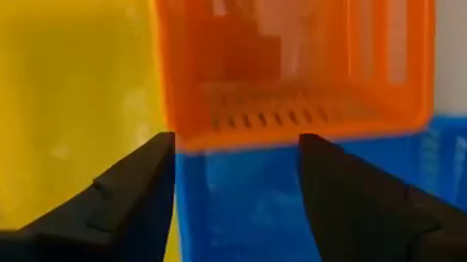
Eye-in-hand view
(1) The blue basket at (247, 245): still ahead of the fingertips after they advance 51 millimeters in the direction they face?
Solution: yes
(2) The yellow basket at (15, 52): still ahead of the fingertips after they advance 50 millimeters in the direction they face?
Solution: yes
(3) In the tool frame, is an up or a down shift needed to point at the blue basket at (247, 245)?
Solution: down
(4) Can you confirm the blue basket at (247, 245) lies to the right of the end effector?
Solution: yes
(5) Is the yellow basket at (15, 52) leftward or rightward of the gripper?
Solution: left
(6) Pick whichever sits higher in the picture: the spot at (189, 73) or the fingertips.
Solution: the spot at (189, 73)
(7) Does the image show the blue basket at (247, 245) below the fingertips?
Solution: yes
